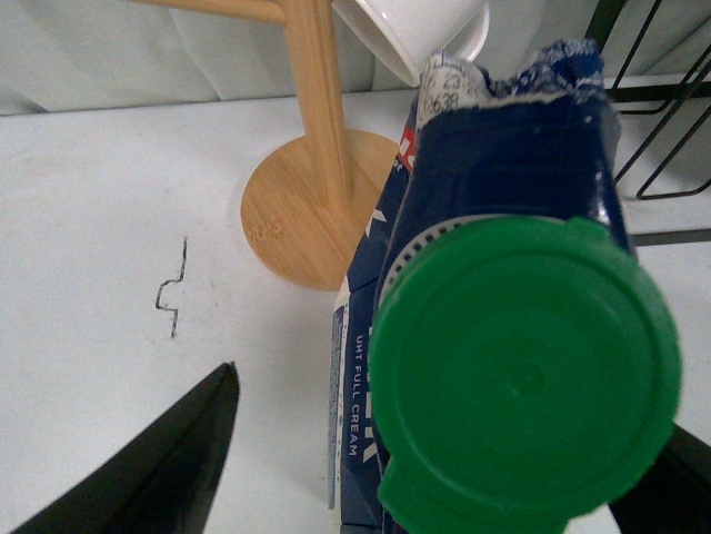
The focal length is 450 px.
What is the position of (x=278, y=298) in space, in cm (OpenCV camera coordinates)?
(-4.8, 1.5, 27.4)

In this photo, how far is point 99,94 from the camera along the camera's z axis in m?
0.337

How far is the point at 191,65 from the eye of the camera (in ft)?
1.013

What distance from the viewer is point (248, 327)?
10.46 inches

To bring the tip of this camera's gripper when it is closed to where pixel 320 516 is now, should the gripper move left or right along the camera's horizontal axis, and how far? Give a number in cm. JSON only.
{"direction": "left", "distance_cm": 2.6}

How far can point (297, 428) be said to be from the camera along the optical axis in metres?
0.236

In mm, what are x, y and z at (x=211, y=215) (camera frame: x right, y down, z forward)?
(-100, -41, 307)

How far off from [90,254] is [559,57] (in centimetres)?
31.5

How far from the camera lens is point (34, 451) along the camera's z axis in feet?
0.780

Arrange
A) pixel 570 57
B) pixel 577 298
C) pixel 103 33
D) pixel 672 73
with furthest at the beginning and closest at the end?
pixel 672 73
pixel 103 33
pixel 570 57
pixel 577 298

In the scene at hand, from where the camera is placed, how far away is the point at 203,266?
0.946 feet

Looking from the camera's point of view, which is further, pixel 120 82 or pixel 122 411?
pixel 120 82

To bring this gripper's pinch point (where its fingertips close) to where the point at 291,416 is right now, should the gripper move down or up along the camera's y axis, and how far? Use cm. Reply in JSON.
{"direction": "down", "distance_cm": 5.5}

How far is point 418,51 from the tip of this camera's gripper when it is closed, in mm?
138

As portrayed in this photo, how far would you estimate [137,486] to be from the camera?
0.209ft

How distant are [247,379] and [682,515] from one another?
8.45 inches

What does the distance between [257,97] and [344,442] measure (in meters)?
0.301

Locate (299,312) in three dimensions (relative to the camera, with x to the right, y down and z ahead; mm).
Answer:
(-34, 23, 269)

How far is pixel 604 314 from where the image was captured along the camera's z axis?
41 millimetres

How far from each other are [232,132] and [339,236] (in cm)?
13.8

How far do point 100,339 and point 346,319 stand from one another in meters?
0.194

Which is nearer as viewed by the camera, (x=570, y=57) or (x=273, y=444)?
(x=570, y=57)

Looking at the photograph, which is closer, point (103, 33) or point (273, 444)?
point (273, 444)

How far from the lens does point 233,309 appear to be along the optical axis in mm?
272

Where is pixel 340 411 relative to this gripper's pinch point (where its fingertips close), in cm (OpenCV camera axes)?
(-1.4, 2.0, 3.4)

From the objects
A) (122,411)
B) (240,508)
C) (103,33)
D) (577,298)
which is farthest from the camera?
(103,33)

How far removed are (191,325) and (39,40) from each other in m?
0.207
